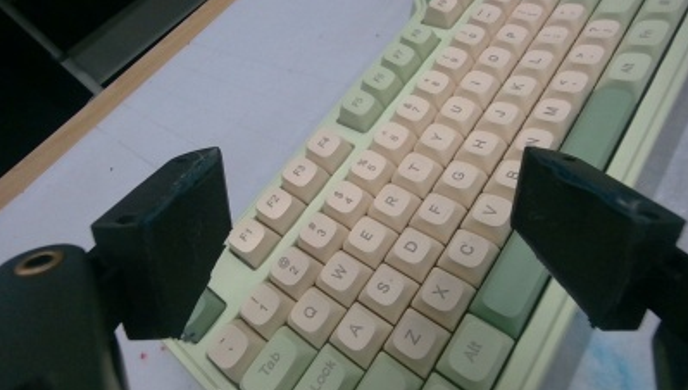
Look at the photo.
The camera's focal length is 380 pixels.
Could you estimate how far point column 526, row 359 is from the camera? 121 mm.
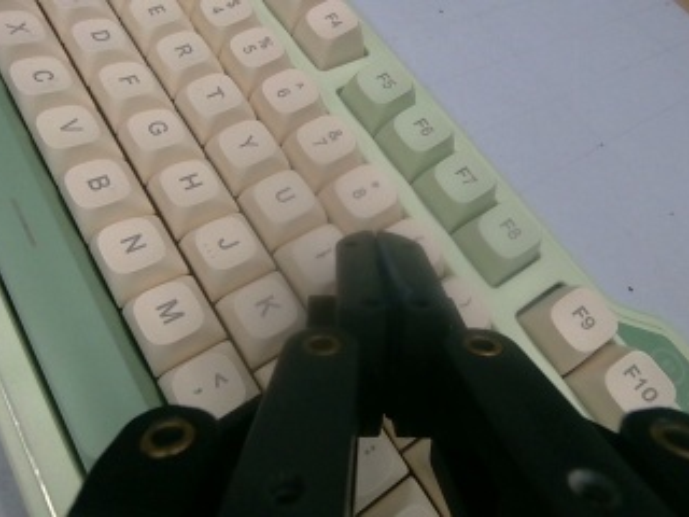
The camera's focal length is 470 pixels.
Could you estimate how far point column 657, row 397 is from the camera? 110 mm.
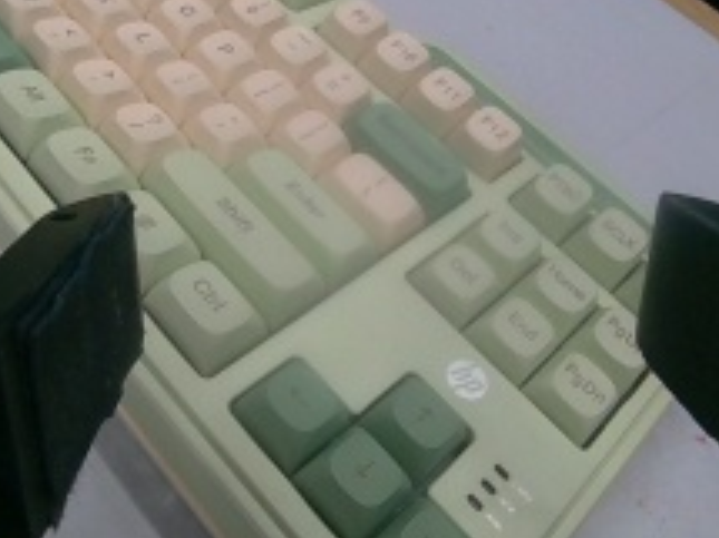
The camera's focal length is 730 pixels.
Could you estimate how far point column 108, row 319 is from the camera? 88 mm.
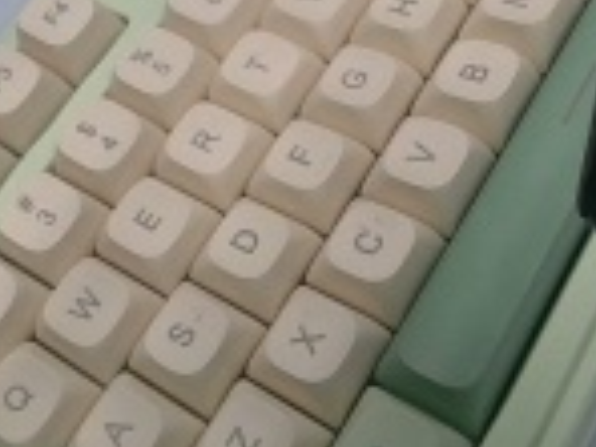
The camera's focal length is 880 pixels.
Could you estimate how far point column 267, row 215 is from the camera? 153 mm.
